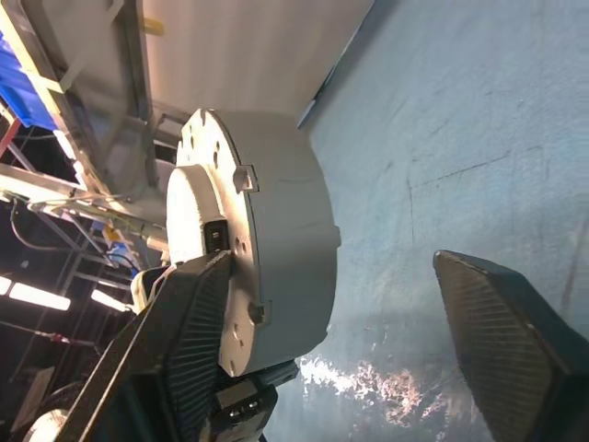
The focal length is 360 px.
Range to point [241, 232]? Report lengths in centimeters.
about 9.8 centimeters
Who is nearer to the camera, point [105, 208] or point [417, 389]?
point [417, 389]
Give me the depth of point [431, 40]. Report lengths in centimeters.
about 33.0 centimeters
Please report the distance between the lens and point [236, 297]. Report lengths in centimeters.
about 10.8 centimeters
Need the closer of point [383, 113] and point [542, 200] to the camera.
point [542, 200]
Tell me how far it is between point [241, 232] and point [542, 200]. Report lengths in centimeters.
about 13.8 centimeters
